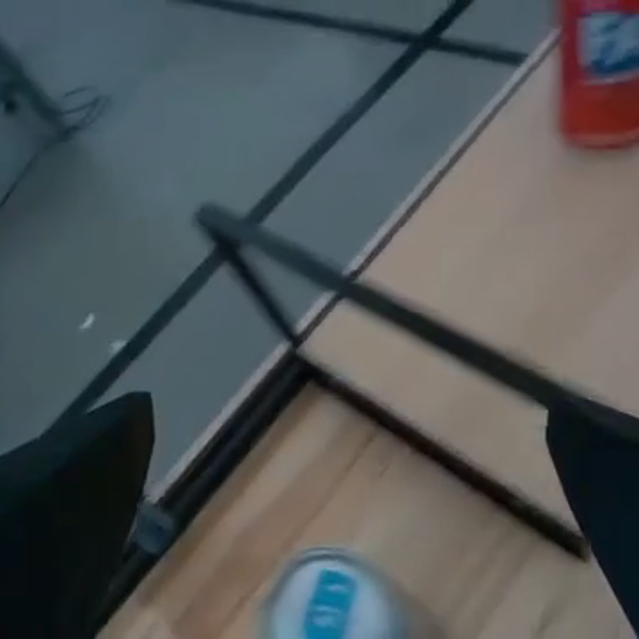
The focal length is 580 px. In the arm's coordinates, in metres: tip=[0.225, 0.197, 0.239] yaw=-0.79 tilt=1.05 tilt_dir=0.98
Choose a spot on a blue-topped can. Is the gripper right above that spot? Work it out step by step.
Blue-topped can: pixel (322, 600)
Spot straight below the gripper: (480, 623)
Gap right in the image ≈ -0.046 m
Gap up in the image ≈ -0.005 m, after correcting for the viewing angle (in raw pixels, the point is above the landing spot)
Image right, in the arm's axes = (cos(yaw), sin(yaw)) = (cos(-0.79), sin(-0.79)) = (0.704, -0.710)
Image up, in the arm's axes = (-sin(yaw), cos(yaw)) = (0.710, 0.704)
Move = gap right · image right + gap up · image up = -0.046 · (0.704, -0.710) + (-0.005) · (0.710, 0.704) = (-0.036, 0.029) m
Target = tip + move = (0.225, 0.197) + (-0.036, 0.029) = (0.189, 0.226) m
Length of the move = √((-0.036)² + 0.029²) = 0.046 m
Lined up (within 0.02 m)? 0.046 ≥ 0.02, so no
